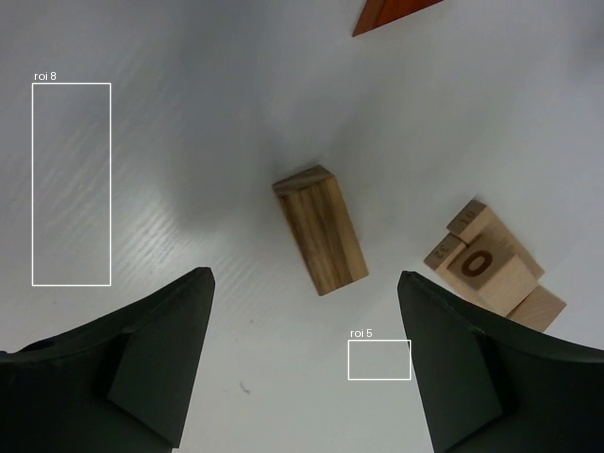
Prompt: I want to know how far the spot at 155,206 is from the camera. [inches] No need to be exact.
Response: 8 inches.

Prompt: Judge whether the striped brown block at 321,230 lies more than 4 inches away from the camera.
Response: Yes.

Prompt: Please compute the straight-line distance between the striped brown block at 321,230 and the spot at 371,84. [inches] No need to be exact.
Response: 3 inches.

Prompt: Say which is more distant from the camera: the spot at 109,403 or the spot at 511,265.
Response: The spot at 511,265.

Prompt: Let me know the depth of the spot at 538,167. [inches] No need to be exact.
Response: 9 inches.

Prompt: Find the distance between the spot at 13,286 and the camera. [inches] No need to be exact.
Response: 7 inches.

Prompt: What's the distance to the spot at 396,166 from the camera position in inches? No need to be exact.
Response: 8 inches.

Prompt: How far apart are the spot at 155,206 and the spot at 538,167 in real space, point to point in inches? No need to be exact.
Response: 9 inches.

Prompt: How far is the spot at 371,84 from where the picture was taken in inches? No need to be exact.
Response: 8 inches.

